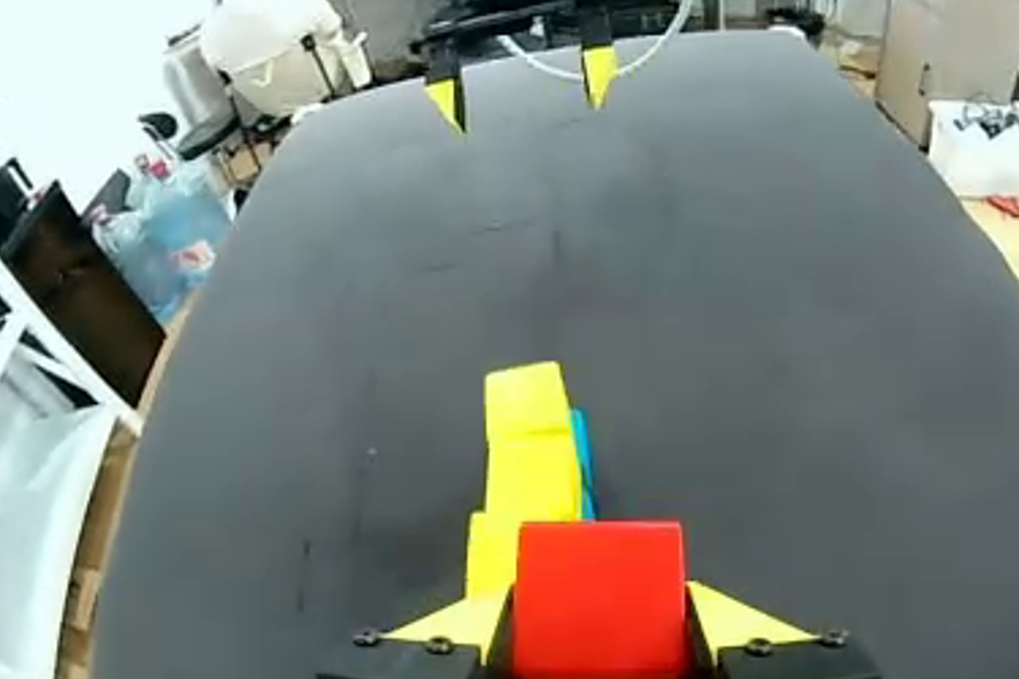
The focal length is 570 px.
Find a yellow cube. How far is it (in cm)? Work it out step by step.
Location: (525, 395)
Endpoints: (485, 408), (566, 396)
Apparent size = √((566 − 485)² + (408 − 396)²) = 82 px
Actual size ≈ 3.2 cm
Distance = focal length × actual size ÷ apparent size = 570 × 3.2 ÷ 82 = 22.2 cm
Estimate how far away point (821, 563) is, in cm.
25.0
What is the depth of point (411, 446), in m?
0.316
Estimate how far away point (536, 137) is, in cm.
51.0
